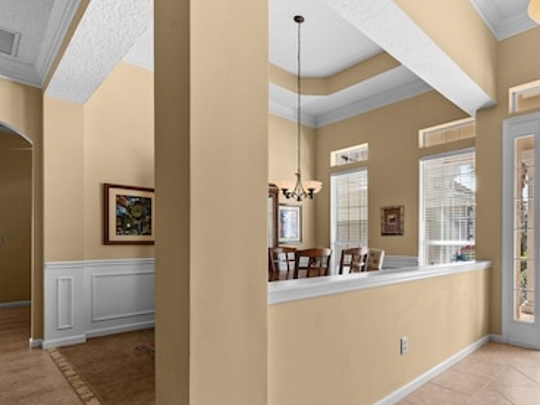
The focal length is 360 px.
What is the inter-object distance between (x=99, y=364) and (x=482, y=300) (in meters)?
3.87

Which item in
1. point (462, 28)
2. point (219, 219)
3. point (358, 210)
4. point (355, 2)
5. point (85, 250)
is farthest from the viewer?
point (358, 210)

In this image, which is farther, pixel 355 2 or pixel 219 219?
pixel 355 2

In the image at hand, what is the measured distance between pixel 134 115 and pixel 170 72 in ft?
12.1

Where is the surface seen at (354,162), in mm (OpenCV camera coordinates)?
(1496, -664, 6065)

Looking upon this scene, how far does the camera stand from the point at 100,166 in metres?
4.77

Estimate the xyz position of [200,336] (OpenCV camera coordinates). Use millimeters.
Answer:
(-250, 517, 1380)

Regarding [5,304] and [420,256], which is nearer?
[420,256]

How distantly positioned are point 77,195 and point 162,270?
334 centimetres

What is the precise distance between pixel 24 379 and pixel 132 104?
3.21m

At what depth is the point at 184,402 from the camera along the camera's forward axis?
1363mm

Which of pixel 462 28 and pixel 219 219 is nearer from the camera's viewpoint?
pixel 219 219

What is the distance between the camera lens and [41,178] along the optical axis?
4.42 meters

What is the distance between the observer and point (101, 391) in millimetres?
2913

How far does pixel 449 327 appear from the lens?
9.55 feet

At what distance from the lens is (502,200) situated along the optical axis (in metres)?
3.50

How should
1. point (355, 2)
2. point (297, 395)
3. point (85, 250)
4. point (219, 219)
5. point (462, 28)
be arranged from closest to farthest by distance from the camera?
point (219, 219), point (297, 395), point (355, 2), point (462, 28), point (85, 250)

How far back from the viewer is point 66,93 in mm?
4381

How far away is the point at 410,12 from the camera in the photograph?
2552 mm

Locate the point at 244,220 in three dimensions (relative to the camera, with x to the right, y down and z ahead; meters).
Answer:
(-0.09, 0.09, 1.55)

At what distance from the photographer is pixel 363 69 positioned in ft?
16.8

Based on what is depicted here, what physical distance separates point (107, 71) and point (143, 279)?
244cm

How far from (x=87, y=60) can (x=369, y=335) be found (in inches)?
131
